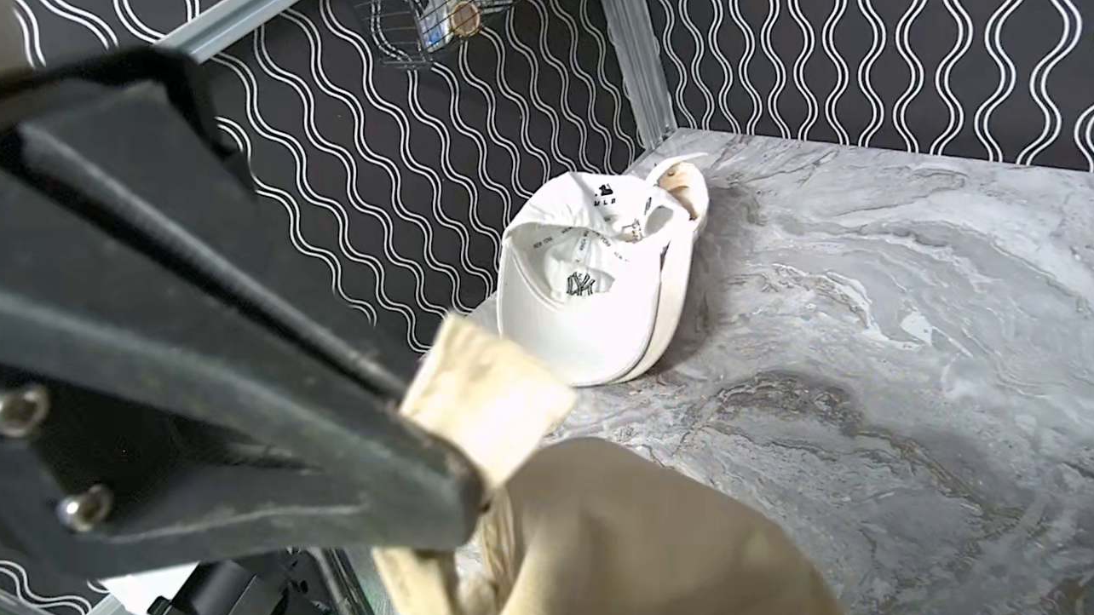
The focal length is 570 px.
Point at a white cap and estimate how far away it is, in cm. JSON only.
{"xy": [591, 233], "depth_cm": 67.7}
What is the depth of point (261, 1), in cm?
57.7
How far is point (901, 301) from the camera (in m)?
0.51
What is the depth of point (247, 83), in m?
0.61
